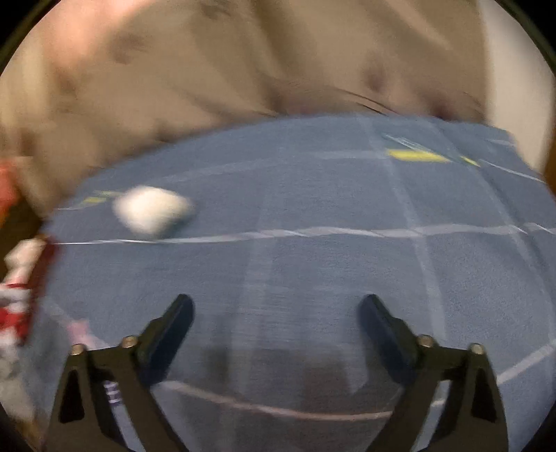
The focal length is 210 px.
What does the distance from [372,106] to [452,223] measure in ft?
0.98

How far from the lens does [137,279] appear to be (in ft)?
0.59

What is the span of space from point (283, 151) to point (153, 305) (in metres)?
0.24

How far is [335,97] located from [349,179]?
0.23 metres

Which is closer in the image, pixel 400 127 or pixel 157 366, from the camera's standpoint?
pixel 157 366

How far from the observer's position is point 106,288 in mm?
181

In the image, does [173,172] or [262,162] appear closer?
[262,162]

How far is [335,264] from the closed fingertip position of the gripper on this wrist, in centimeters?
4.8

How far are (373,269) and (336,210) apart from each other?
0.07 m

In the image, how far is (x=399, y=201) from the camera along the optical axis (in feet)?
0.57

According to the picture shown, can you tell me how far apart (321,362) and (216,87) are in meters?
0.44

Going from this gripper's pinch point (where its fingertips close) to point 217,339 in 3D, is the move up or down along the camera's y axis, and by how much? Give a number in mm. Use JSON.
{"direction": "down", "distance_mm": 32}

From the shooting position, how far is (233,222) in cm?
20.1

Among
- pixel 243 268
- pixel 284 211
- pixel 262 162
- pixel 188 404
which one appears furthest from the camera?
pixel 262 162

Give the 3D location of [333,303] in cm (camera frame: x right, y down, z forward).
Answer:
(3.7, 4.3, 13.0)

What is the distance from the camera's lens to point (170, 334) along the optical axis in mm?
81

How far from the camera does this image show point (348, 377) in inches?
3.77

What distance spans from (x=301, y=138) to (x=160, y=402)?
0.34 metres

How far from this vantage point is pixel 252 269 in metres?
0.16

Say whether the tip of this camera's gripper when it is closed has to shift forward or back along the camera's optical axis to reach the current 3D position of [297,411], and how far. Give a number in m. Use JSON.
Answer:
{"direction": "back", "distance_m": 0.041}

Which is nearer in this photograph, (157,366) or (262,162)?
(157,366)

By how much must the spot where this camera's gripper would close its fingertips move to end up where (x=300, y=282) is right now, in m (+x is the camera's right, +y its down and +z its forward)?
(0.015, -0.005, 0.016)

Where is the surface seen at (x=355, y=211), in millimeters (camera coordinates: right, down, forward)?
(69, -22, 178)

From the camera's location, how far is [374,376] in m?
0.09

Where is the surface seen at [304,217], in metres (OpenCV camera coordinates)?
(0.024, -0.017, 0.185)

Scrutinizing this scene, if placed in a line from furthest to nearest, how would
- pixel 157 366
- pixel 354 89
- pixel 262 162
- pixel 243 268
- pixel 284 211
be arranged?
pixel 354 89 → pixel 262 162 → pixel 284 211 → pixel 243 268 → pixel 157 366

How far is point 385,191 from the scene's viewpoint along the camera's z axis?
186 mm
